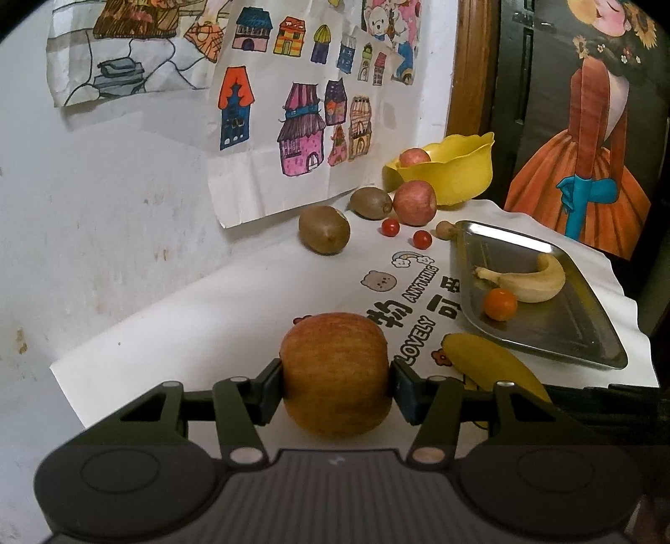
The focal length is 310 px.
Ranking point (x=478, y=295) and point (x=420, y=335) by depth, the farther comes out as point (x=478, y=295).
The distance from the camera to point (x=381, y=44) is 0.376 m.
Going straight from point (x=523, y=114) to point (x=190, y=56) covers 0.906 m.
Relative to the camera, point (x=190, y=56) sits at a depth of 0.176 m.
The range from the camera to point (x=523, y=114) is 0.689 m.
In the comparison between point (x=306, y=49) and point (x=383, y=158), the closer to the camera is point (x=306, y=49).
